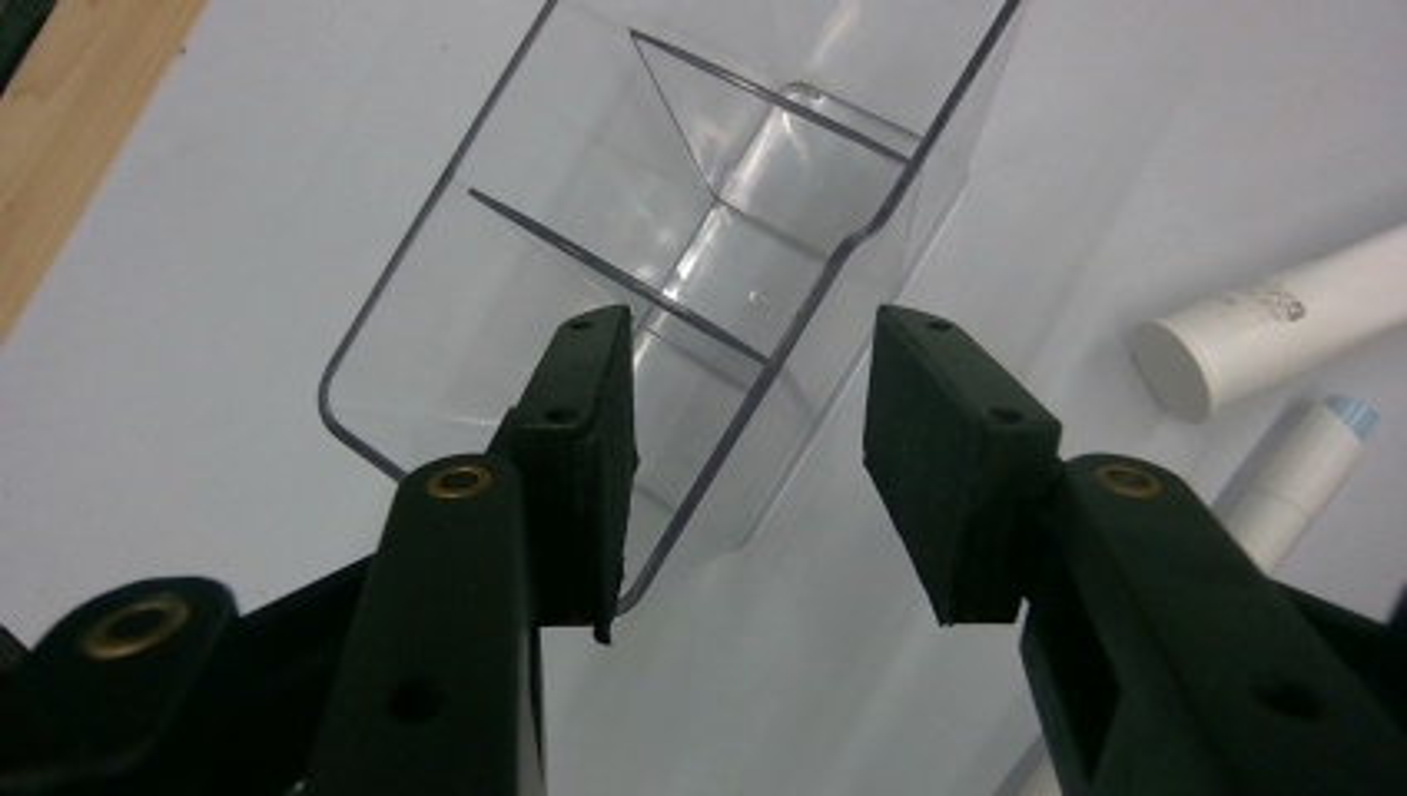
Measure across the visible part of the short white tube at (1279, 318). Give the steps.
True span ~ 2.2 cm
Endpoints: (1264, 279), (1300, 372)
Span in pixels = sqrt((1300 - 1264)**2 + (372 - 279)**2) = 100 px
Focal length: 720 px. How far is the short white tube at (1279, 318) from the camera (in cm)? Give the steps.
Distance from the camera = focal length * true span / span in pixels = 720 * 2.2 / 100 = 15.8 cm
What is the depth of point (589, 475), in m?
0.080
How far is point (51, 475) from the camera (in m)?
0.251
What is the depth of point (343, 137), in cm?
24.1
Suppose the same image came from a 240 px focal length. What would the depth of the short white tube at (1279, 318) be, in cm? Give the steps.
Distance from the camera = focal length * true span / span in pixels = 240 * 2.2 / 100 = 5.3 cm
